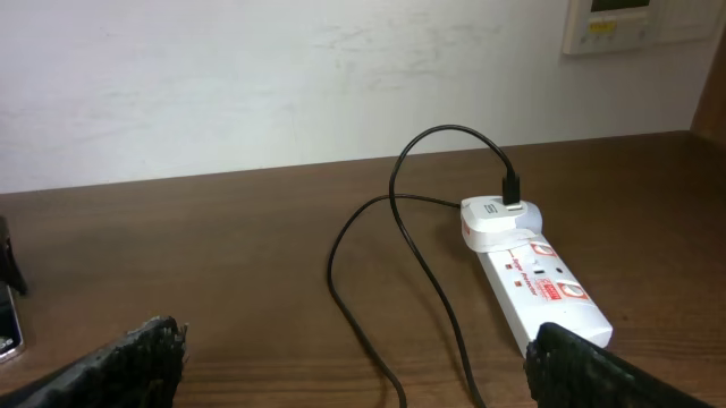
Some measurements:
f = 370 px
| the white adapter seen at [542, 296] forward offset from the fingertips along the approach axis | 0.16 metres. |
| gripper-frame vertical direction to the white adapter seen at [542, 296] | Down. |
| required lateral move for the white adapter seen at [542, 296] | Right. |
